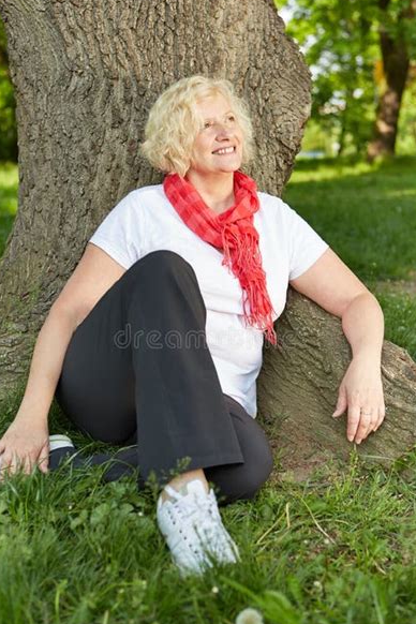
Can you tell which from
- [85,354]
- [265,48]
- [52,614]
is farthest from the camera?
[265,48]

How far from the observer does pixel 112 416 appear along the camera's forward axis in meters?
3.03

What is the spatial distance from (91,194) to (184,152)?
711mm

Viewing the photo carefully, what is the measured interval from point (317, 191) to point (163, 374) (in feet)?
32.9

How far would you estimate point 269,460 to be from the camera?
2983 mm

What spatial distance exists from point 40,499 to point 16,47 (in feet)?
7.08

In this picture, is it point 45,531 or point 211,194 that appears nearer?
point 45,531

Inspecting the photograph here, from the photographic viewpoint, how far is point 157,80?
3757 mm

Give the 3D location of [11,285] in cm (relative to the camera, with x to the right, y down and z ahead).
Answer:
(-89, -12, 395)

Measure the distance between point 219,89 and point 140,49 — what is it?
570mm

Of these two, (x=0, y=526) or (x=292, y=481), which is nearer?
(x=0, y=526)

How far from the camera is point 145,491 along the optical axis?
9.15ft

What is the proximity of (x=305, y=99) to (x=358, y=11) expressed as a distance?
15958mm

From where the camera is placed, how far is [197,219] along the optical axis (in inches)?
125

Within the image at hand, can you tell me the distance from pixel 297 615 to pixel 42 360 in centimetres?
133

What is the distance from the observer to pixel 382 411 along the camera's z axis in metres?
3.14

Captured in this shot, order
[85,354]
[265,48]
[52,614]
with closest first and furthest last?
[52,614]
[85,354]
[265,48]

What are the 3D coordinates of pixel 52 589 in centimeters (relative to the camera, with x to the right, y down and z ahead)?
(-43, 76, 237)

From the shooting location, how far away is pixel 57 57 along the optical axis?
386 cm

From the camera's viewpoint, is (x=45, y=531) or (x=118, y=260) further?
(x=118, y=260)

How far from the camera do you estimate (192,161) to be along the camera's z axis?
10.8 ft

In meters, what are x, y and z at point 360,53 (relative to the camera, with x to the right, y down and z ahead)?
(3.51, -5.95, 20.05)

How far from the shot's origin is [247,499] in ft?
9.70
